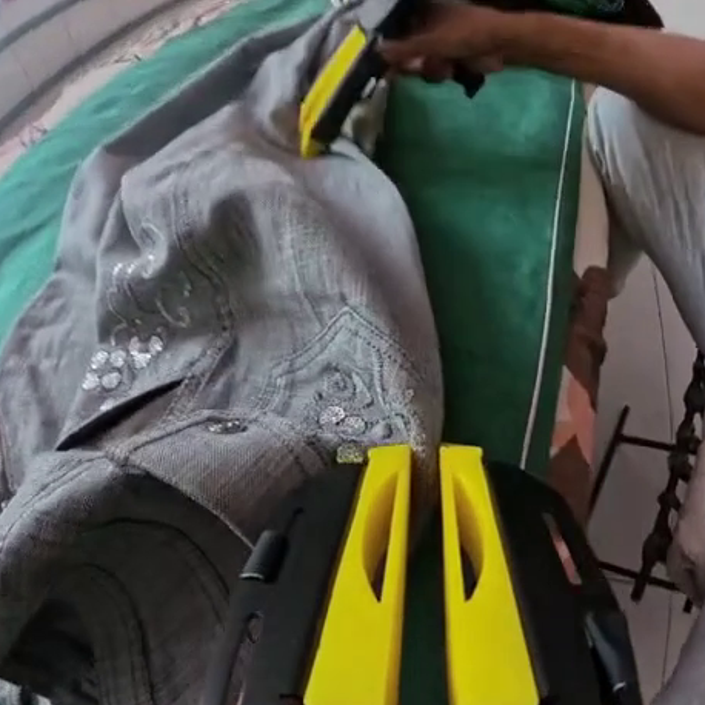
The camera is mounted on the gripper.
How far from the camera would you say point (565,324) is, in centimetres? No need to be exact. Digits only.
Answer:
35
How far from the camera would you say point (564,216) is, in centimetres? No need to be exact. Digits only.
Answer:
42
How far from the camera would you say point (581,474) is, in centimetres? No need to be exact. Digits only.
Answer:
31
